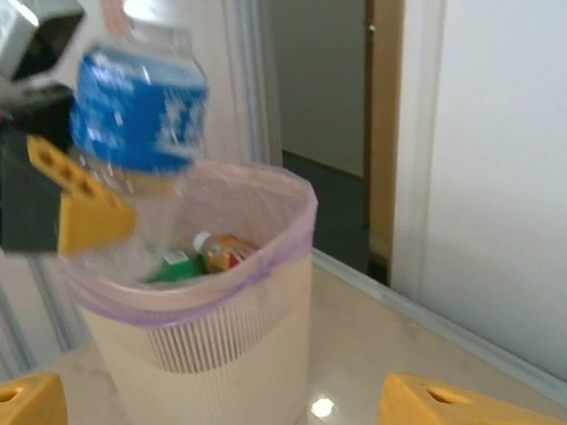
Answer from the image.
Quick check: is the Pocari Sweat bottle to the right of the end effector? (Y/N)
N
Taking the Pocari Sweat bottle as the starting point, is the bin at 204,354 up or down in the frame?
down
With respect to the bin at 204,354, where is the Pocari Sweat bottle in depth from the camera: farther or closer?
closer
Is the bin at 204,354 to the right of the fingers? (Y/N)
N
